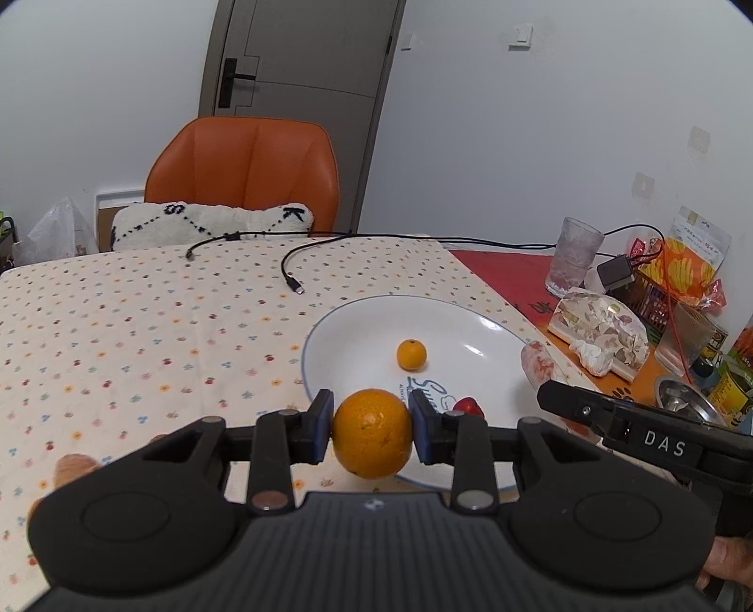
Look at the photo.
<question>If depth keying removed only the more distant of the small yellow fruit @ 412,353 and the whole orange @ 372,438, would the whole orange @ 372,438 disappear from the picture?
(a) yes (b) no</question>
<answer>b</answer>
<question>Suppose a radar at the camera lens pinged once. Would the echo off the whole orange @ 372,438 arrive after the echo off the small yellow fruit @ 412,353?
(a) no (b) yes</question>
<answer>a</answer>
